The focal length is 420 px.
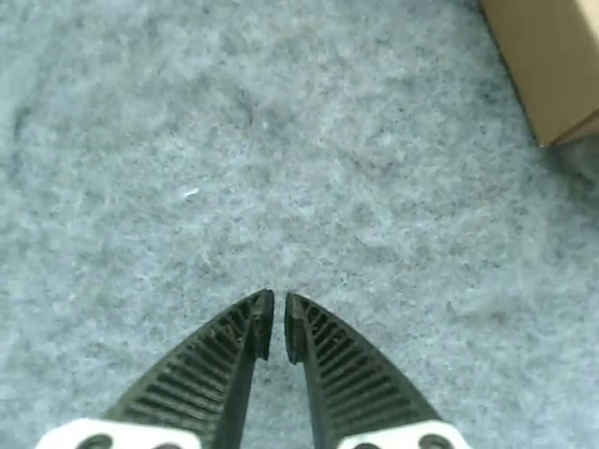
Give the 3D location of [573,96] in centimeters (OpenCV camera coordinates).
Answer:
(7.1, -3.5, 11.4)

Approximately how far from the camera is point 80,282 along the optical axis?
0.14m

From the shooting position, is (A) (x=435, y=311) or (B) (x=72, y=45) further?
(B) (x=72, y=45)

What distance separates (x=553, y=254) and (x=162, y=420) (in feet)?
0.39

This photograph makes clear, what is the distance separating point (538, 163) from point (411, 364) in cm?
7.6

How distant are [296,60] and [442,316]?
0.10 meters

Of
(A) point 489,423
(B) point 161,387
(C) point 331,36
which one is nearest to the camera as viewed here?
(B) point 161,387

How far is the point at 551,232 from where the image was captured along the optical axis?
0.13 meters

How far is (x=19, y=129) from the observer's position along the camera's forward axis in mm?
151

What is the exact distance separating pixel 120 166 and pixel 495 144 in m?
0.13

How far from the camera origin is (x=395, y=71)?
0.475 feet

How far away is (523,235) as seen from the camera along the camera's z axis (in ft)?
0.44

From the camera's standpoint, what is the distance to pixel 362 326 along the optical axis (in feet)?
0.44

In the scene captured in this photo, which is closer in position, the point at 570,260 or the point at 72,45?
the point at 570,260

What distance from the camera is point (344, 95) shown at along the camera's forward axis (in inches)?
5.70

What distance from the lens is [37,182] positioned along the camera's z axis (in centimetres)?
14.8

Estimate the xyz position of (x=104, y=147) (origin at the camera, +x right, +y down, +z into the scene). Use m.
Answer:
(-0.072, -0.027, 0.148)

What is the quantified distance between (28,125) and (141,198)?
51mm

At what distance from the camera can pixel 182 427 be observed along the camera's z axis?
78 mm

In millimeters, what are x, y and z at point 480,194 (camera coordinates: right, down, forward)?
(55, -10, 137)

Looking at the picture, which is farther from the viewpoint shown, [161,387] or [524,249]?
[524,249]

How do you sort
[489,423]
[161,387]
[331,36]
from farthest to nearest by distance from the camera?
[331,36] → [489,423] → [161,387]

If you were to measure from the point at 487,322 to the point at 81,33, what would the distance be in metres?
0.17
